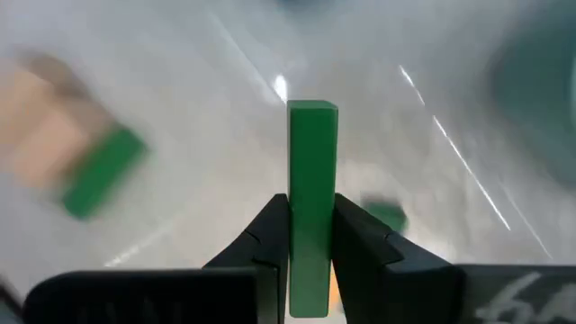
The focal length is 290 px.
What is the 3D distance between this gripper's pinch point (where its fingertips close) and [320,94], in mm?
89

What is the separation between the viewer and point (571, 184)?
16.2 cm

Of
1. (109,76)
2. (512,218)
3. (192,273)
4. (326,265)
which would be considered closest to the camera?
(192,273)

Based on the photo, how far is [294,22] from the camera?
17.0 centimetres

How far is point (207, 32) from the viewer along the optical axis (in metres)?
0.180

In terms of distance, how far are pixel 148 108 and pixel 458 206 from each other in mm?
210

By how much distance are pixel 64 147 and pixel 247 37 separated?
133 millimetres

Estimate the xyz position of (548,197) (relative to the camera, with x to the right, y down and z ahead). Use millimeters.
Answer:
(151, 22, 166)

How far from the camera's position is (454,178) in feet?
0.567

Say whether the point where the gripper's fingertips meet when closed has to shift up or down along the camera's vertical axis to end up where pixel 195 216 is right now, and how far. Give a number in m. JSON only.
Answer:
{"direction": "down", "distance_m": 0.023}

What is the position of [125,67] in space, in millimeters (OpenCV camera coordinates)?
(-109, -62, 195)

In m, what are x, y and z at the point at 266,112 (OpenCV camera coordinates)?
(-0.012, -0.029, 0.185)

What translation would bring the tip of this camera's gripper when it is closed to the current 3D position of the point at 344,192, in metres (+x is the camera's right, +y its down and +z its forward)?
(0.027, 0.002, 0.078)

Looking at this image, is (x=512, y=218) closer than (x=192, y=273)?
No

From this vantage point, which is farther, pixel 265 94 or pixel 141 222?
pixel 141 222

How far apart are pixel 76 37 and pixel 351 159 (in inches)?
7.97

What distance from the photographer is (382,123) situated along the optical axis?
173 millimetres

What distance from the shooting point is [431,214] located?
180mm

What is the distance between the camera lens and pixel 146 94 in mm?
197

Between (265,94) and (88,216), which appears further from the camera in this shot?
(88,216)

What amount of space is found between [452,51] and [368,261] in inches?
5.61

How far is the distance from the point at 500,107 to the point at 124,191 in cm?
25.2

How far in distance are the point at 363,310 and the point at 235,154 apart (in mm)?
140

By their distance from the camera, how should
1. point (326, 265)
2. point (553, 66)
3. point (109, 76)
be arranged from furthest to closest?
point (109, 76)
point (553, 66)
point (326, 265)

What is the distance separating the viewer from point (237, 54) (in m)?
0.180

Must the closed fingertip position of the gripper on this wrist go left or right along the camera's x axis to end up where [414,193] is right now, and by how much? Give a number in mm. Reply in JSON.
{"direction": "right", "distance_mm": 68}

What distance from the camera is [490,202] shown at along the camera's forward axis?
172 millimetres
